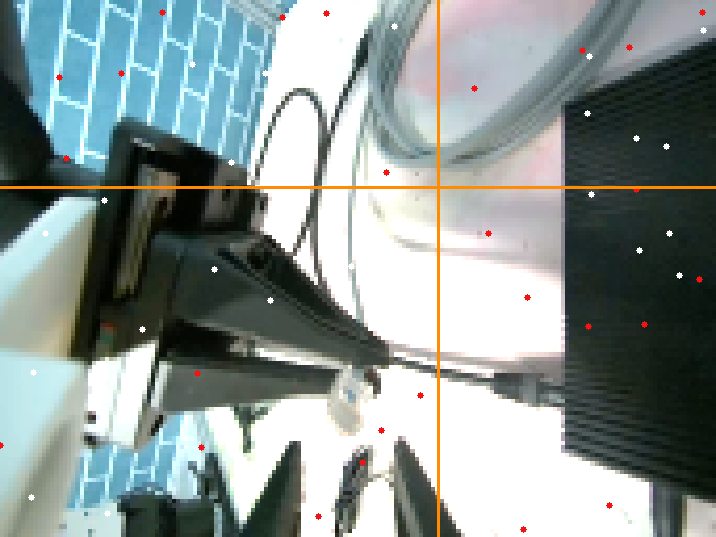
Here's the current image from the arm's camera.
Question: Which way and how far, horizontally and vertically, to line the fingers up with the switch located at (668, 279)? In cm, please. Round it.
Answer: Move 11 centimeters to the right and 4 centimeters up to align with the switch located at (668, 279).

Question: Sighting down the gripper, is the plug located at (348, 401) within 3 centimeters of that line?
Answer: yes

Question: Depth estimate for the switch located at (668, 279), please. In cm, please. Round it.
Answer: Roughly 10 centimeters.

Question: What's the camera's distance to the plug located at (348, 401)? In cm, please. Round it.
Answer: Close to 9 centimeters.

